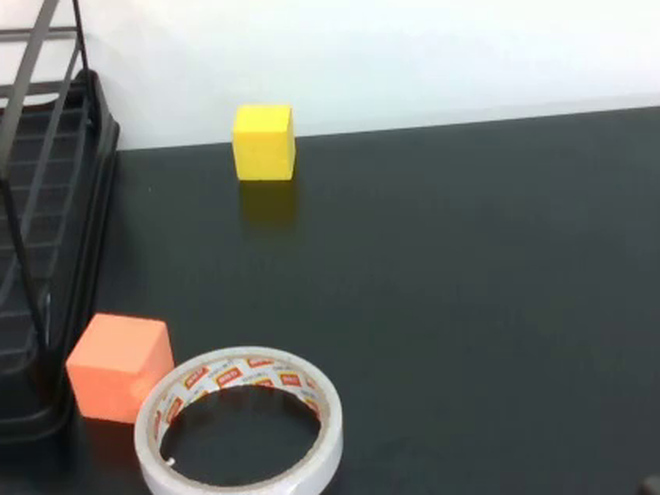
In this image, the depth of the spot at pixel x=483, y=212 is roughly 58.1 cm.
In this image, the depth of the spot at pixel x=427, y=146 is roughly 63.8 cm.
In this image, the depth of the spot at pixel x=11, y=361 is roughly 44.2 cm.
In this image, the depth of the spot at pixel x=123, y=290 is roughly 53.1 cm.
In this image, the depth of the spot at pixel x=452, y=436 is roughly 44.3 cm.
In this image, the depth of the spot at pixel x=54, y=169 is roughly 62.2 cm.
